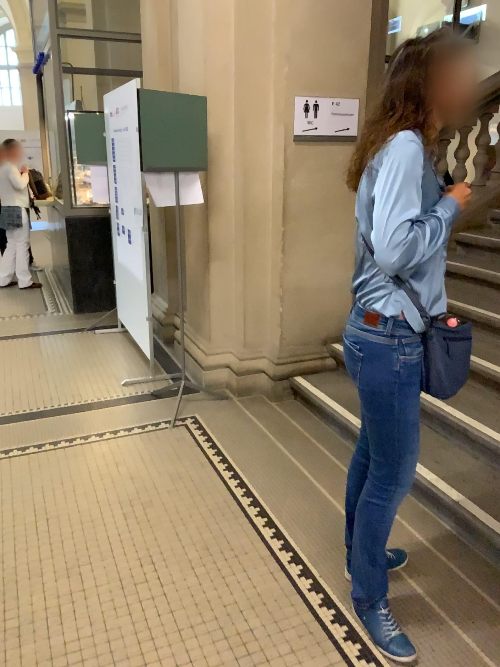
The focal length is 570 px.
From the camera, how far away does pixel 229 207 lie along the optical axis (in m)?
3.55

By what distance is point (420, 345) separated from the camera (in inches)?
64.0

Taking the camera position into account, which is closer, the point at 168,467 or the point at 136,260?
the point at 168,467

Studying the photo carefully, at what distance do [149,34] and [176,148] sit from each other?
1337 millimetres

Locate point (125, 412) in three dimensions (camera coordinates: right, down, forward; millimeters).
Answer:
(-757, 479, 3464)

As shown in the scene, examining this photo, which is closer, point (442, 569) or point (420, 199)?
point (420, 199)

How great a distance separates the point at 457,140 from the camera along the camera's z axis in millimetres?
4414

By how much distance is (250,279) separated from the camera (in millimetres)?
3654

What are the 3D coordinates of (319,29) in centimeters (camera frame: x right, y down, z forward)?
(39, -169, 316)

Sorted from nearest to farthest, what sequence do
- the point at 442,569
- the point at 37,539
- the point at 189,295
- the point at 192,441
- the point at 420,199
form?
the point at 420,199, the point at 442,569, the point at 37,539, the point at 192,441, the point at 189,295

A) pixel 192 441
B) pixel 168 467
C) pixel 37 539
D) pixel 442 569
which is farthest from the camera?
pixel 192 441

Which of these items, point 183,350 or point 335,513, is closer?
point 335,513

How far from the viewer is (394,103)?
1.55 meters

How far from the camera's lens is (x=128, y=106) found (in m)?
3.59

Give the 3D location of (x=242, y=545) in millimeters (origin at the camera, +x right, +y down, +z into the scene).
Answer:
(-30, 855, 2302)

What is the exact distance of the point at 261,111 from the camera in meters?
3.32

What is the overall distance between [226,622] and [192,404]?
1791 mm

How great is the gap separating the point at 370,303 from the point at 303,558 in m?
1.14

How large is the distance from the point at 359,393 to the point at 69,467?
1.74 m

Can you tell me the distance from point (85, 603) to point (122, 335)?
3165 mm

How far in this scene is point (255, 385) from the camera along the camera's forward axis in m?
3.77

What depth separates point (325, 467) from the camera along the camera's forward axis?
2.87m

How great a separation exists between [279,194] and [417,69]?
1.92 meters
